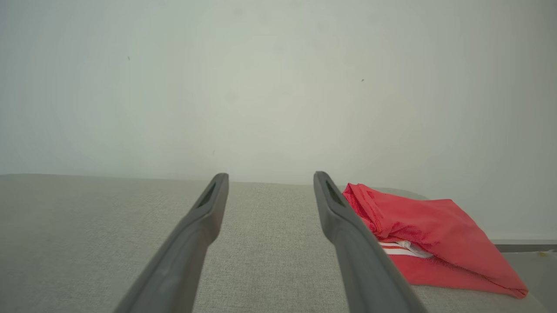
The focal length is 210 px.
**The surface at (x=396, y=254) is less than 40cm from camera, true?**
Yep.

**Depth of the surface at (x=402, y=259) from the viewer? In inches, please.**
Roughly 9.6in.

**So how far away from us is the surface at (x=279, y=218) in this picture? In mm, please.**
Estimated at 331mm.

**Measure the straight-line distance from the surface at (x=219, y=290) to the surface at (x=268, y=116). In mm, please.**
Close to 427mm.

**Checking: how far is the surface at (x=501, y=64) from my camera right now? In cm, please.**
47.2cm, roughly.

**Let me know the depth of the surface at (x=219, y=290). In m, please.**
Around 0.219m.

